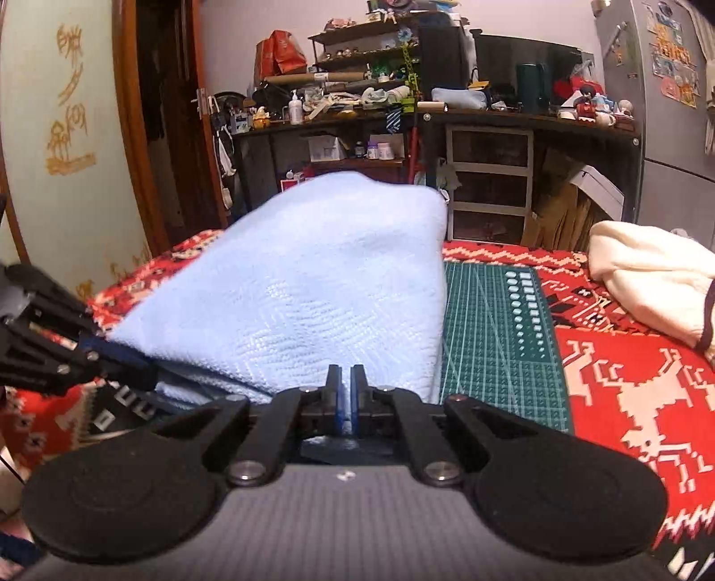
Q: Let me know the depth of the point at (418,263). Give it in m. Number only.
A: 0.24
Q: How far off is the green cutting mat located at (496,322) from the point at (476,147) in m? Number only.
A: 1.47
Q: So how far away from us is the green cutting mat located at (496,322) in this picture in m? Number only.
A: 0.29
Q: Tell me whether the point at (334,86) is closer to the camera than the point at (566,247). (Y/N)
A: N.
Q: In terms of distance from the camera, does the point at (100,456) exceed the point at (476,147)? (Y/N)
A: N.
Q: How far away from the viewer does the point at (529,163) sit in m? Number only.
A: 1.36
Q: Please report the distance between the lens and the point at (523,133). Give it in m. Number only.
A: 1.30
